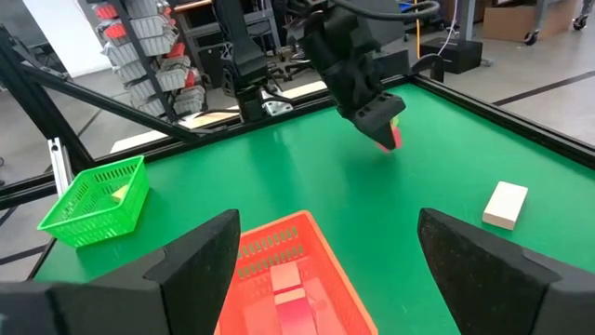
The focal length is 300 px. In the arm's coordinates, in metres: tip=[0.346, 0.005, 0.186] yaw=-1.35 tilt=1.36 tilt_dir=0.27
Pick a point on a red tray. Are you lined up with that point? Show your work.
Red tray: pixel (288, 240)
Spot straight below the gripper: below the image
Offset right in the image ≈ -0.057 m
Offset up in the image ≈ 0.146 m
Image right, in the arm's axes = (cos(yaw), sin(yaw)) = (cos(-1.35), sin(-1.35)) = (0.219, -0.976)
Image up, in the arm's axes = (-sin(yaw), cos(yaw)) = (0.976, 0.219)
Move = offset right × image right + offset up × image up = -0.057 × (0.219, -0.976) + 0.146 × (0.976, 0.219) = (0.130, 0.088) m
New position = tip + move = (0.346, 0.005) + (0.130, 0.088) = (0.476, 0.093) m
Distance to move = √(0.130² + 0.088²) = 0.157 m
Lined up (within 0.02 m)? 0.157 ≥ 0.02, so no
